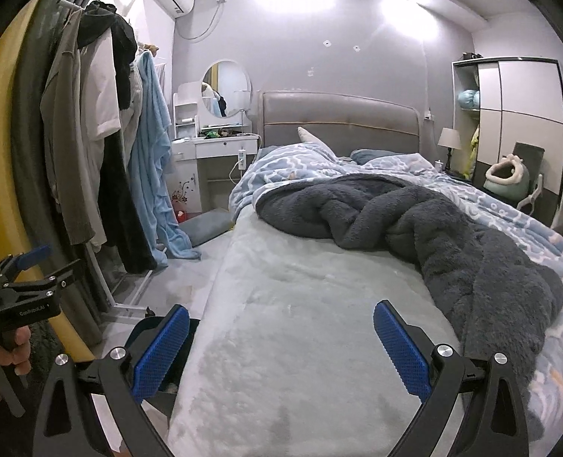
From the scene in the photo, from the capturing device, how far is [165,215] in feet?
4.352

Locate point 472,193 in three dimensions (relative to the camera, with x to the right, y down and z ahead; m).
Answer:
(1.067, -0.210, 0.942)

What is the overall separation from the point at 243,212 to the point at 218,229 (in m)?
0.827

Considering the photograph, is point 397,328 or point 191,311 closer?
point 397,328

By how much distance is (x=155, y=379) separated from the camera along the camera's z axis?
0.211 feet

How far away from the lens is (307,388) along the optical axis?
0.708 ft

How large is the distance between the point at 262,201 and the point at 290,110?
53.37 inches

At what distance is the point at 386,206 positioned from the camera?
0.465 meters

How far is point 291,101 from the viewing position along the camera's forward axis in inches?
66.50

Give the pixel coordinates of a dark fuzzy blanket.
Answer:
[431,232]

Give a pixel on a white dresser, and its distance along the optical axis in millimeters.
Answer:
(214,150), 1627 millimeters

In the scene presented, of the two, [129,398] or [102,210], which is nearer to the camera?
[129,398]

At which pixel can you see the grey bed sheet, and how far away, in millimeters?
(300,303), 360 millimeters

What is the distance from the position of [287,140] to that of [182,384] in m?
1.766

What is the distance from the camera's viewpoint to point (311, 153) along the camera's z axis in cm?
123.1

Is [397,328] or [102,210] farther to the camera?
[102,210]

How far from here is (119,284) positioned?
1.023 m

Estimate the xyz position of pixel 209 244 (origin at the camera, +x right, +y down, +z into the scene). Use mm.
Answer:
(-480, 103, 1490)

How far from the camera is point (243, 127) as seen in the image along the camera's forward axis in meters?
1.796

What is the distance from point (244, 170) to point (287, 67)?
1037 millimetres
